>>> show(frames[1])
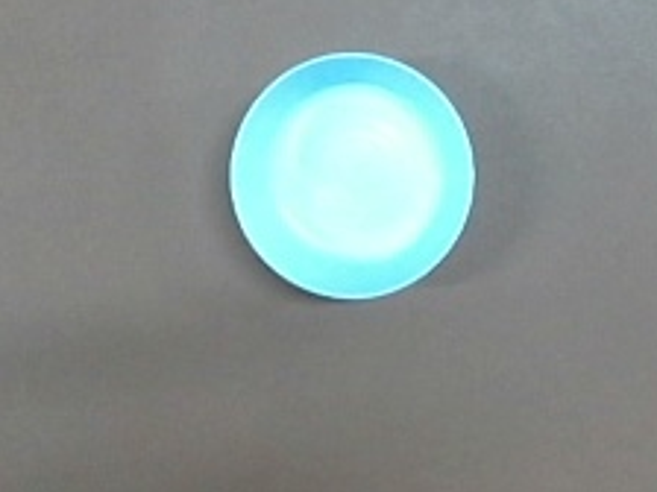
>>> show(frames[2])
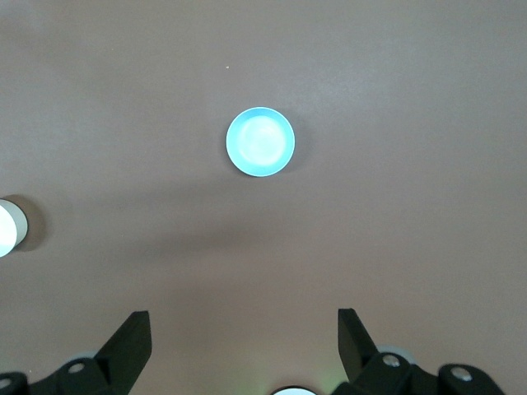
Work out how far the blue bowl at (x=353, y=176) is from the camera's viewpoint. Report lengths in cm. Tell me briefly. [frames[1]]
The blue bowl at (x=353, y=176) lies at roughly 59.9 cm from the camera.
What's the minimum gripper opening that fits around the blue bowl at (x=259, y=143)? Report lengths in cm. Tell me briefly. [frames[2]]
The width of the blue bowl at (x=259, y=143) is 12.6 cm.
